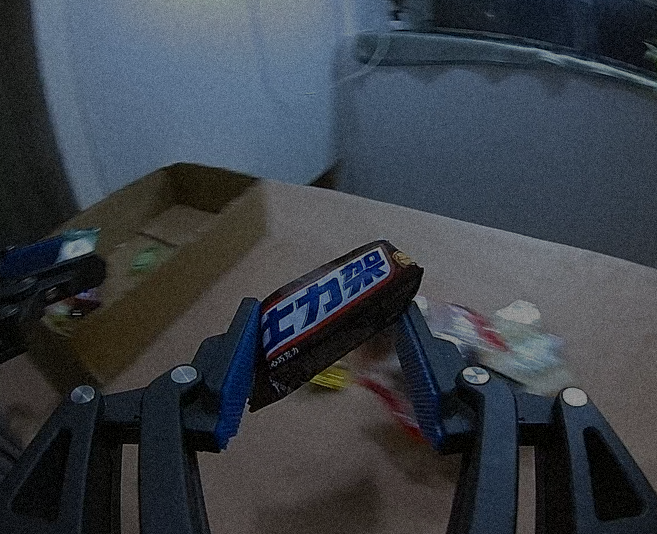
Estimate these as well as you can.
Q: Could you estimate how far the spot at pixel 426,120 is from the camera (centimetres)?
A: Roughly 71.8 cm
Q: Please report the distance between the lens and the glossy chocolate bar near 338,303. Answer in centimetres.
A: Roughly 10.7 cm
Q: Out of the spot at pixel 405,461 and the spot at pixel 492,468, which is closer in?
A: The spot at pixel 492,468
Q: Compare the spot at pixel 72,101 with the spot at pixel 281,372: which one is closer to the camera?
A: The spot at pixel 281,372
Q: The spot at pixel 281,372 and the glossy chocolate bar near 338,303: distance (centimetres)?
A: Roughly 2.7 cm
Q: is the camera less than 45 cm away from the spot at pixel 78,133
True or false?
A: True
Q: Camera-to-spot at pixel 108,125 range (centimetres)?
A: Roughly 31.9 cm
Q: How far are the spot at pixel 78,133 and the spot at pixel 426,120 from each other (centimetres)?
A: Roughly 68.6 cm
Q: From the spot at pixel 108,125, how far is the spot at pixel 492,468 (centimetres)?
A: Roughly 43.6 cm
